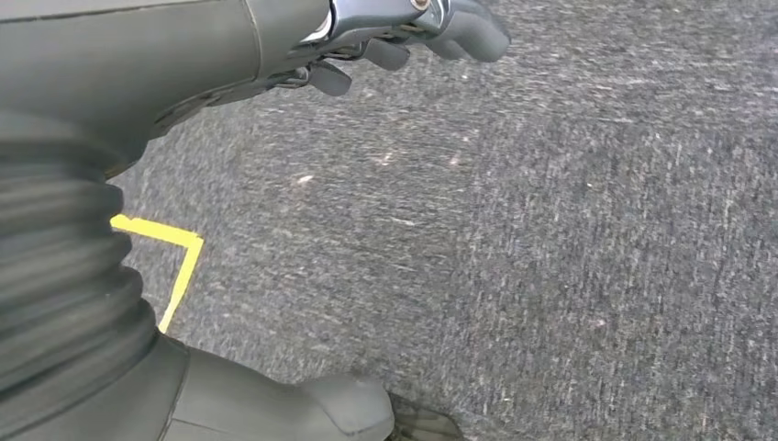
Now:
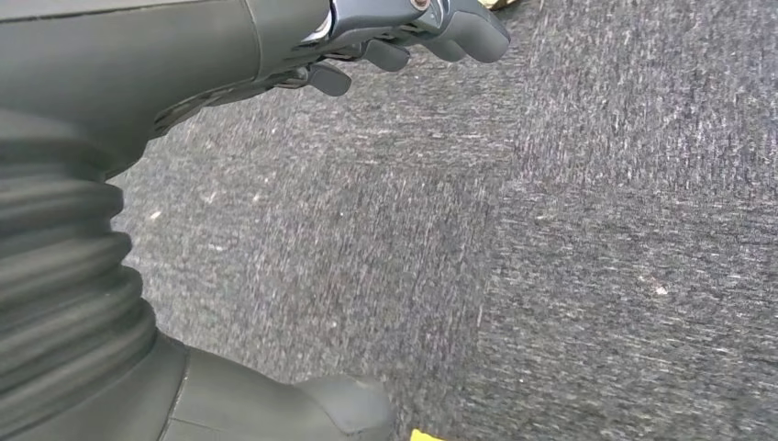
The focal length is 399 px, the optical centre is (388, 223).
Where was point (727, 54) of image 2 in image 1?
out of view
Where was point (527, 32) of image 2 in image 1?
out of view
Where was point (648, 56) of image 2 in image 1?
out of view
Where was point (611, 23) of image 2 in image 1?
out of view
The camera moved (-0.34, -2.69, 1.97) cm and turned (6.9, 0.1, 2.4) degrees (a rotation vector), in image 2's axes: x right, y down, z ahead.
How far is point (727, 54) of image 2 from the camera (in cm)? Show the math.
Match in image 1: out of view, so can't triangulate
Depth by eye ≈ 45.2 cm
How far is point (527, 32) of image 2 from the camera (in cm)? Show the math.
Match in image 1: out of view, so can't triangulate
Depth by eye ≈ 54.5 cm
